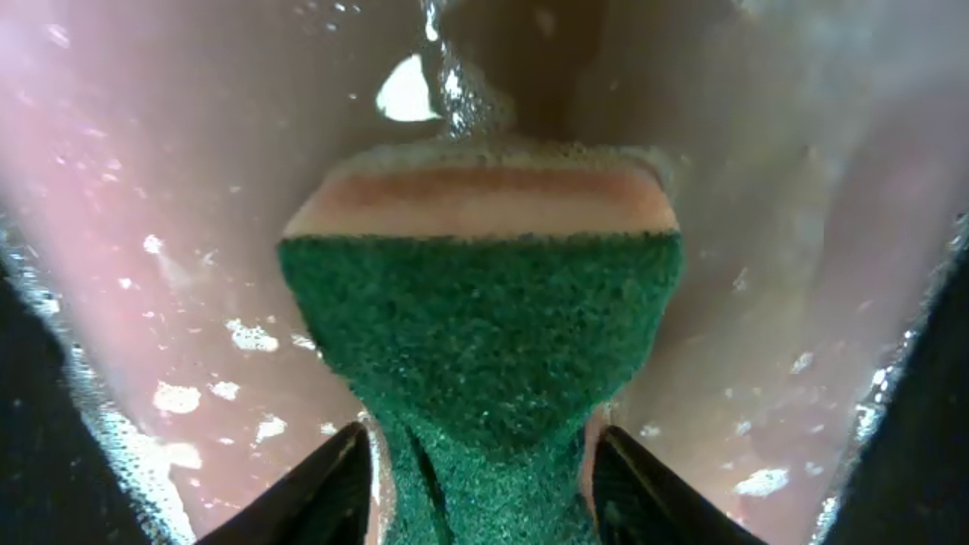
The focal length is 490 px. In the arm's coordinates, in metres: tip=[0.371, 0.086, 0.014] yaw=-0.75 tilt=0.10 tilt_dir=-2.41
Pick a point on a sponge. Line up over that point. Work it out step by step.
Sponge: at (482, 252)
Spot straight below the gripper: (479, 450)
Error right in the picture ≈ 0.000 m
Error up in the picture ≈ 0.047 m
Picture right, in the arm's axes = (cos(yaw), sin(yaw)) = (cos(-0.75), sin(-0.75)) = (0.732, -0.682)
Picture up, in the arm's axes = (-sin(yaw), cos(yaw)) = (0.682, 0.732)
Move = error right × picture right + error up × picture up = 0.000 × (0.732, -0.682) + 0.047 × (0.682, 0.732) = (0.032, 0.034) m
New position = tip + move = (0.371, 0.086) + (0.032, 0.034) = (0.403, 0.120) m
Length of the move = √(0.032² + 0.034²) = 0.047 m
Lined up before the move (within 0.02 m)? 0.047 ≥ 0.02, so no
